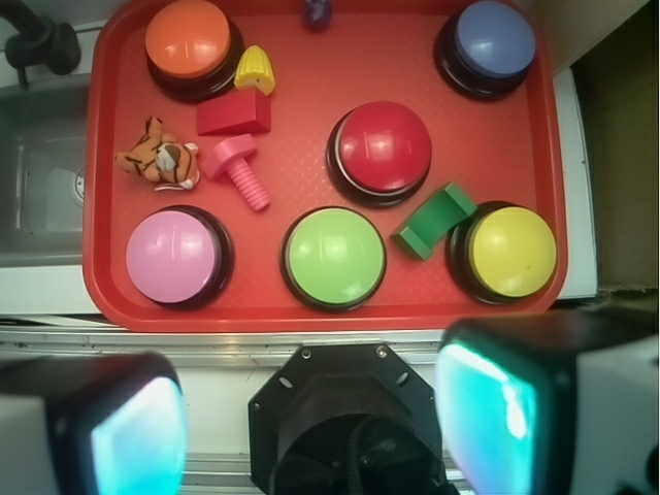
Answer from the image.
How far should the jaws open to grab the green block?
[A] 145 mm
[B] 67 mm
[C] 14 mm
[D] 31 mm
[D] 31 mm
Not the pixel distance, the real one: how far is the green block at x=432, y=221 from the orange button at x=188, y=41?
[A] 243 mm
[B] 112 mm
[A] 243 mm
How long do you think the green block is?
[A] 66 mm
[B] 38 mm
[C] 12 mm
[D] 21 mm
[A] 66 mm
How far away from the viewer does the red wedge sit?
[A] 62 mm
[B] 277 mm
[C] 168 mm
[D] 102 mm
[B] 277 mm
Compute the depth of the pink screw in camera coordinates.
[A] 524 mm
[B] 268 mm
[B] 268 mm
